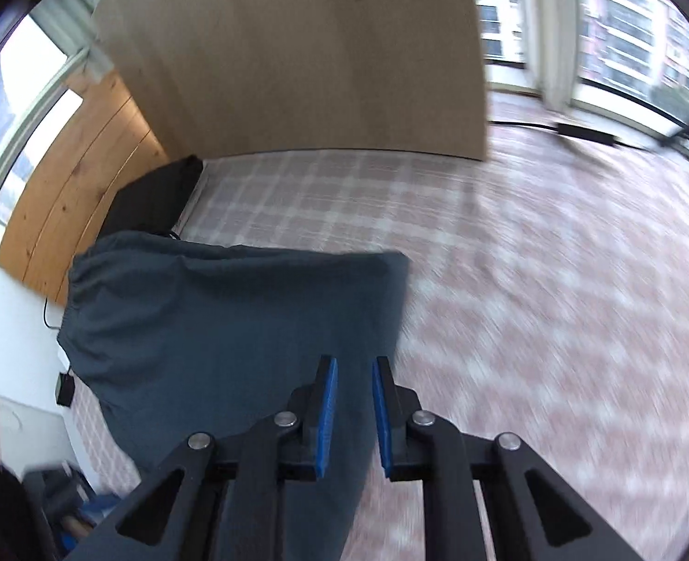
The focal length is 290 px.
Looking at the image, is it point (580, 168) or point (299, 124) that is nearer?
point (580, 168)

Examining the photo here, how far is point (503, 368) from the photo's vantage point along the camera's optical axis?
0.422 ft

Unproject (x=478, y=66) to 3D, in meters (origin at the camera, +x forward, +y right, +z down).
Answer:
(0.141, 0.092, -0.152)

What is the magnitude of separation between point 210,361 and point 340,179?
18.6 centimetres

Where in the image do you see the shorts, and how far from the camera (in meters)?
(224, 333), 0.203 meters

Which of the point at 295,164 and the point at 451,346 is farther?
the point at 295,164

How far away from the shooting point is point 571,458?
90mm

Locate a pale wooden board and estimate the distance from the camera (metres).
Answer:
(298,64), 0.195 metres

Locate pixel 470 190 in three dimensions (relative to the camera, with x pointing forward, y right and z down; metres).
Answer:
(0.188, 0.093, -0.067)

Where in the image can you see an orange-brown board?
[75,175]

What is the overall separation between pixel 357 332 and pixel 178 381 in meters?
0.15

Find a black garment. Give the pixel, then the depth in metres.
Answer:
(154, 198), 0.319 metres

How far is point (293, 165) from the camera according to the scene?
0.918 ft

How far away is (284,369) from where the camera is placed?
17.7cm

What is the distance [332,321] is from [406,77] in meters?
0.19

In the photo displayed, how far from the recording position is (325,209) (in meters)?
0.23

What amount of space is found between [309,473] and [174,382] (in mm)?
188

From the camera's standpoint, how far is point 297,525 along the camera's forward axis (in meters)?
0.12

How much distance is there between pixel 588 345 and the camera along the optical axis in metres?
0.11

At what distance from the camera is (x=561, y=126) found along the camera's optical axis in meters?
0.18
